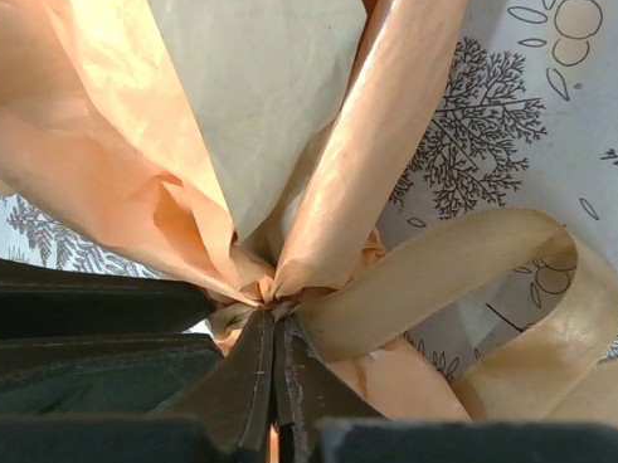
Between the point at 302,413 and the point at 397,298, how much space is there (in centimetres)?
7.9

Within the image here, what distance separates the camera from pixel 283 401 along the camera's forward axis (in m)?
0.084

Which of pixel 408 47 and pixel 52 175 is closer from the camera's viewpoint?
pixel 408 47

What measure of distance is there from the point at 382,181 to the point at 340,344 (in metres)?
0.049

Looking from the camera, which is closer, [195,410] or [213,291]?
[195,410]

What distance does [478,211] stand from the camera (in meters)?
0.160

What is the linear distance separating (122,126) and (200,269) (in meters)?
0.042

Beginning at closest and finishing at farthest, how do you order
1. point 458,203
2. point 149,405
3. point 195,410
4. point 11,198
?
1. point 195,410
2. point 149,405
3. point 458,203
4. point 11,198

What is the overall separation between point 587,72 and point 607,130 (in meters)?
0.015

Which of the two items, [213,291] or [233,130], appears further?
[213,291]

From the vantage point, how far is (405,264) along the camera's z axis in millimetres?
151

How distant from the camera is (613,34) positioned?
0.136 metres

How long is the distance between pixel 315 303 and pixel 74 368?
6.2 cm

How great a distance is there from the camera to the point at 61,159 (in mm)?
153

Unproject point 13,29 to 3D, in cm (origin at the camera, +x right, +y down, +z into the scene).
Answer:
(-7.4, -5.0, 13.3)

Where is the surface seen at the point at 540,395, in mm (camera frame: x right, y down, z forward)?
(65, 47, 155)

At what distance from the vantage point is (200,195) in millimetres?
130

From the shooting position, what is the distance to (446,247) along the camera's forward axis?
0.495 feet

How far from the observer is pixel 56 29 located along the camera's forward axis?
12.3cm

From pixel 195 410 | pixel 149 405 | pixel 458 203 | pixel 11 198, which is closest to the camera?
pixel 195 410

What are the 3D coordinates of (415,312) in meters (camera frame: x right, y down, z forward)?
(0.030, 0.023, 0.155)

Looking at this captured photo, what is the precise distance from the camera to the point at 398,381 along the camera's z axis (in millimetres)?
158

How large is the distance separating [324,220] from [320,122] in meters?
0.022
